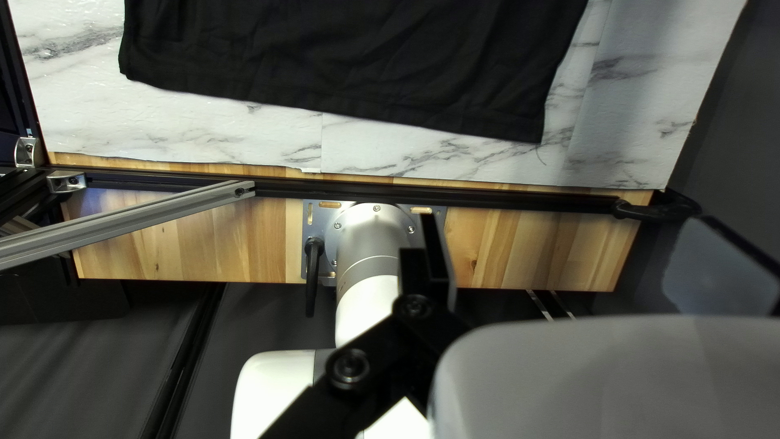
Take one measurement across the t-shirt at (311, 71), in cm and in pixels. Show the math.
True size ≈ 47.2 cm
Edges: (121, 71), (555, 71)
Size in the image = 555 - 121 = 434 px
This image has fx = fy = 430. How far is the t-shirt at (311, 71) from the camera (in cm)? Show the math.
Distance from the camera = focal length * true size / size in the image = 430 * 47.2 / 434 = 46.8 cm
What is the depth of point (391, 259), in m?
0.432
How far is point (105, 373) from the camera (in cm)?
52.2
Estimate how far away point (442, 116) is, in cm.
50.1
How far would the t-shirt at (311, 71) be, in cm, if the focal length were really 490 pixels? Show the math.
Distance from the camera = focal length * true size / size in the image = 490 * 47.2 / 434 = 53.3 cm
